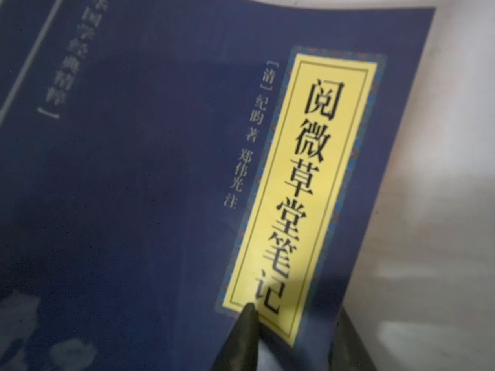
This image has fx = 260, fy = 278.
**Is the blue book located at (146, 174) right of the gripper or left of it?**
left

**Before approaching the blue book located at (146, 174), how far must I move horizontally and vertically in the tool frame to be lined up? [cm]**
left: 5.3 centimetres and up: 4.1 centimetres

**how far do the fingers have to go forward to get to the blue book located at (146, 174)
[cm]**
~2.4 centimetres

